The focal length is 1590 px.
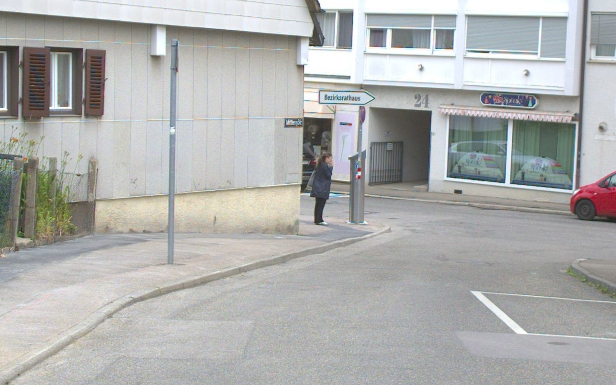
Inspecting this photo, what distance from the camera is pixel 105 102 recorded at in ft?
82.5

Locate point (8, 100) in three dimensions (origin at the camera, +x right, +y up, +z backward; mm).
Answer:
(-4533, 1378, -23956)

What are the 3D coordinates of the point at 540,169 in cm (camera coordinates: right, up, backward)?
(841, 85, -5781)

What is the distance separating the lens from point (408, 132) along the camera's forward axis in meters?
53.9

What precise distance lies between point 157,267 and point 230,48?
8074 mm

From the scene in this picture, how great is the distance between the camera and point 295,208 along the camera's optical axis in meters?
30.0

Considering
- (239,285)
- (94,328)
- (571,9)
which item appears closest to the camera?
(94,328)

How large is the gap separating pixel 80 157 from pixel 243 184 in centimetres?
449

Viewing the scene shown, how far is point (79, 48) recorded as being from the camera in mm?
24603

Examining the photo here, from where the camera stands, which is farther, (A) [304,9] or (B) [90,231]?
(A) [304,9]

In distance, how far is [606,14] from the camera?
1858 inches

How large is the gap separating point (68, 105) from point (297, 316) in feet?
31.4

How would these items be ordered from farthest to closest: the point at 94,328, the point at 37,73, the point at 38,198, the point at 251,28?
the point at 251,28 > the point at 37,73 > the point at 38,198 > the point at 94,328

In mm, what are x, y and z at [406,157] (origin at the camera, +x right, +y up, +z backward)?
(3332, 1173, -53982)

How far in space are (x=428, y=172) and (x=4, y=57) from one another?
107 ft

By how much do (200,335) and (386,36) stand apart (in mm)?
38630

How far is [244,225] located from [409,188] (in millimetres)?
24186

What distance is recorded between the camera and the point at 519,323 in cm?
1666

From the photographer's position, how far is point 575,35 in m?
47.5

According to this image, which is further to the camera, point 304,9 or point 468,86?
point 468,86

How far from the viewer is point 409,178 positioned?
54150mm

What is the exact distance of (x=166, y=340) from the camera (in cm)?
1409

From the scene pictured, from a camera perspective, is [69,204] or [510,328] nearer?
[510,328]
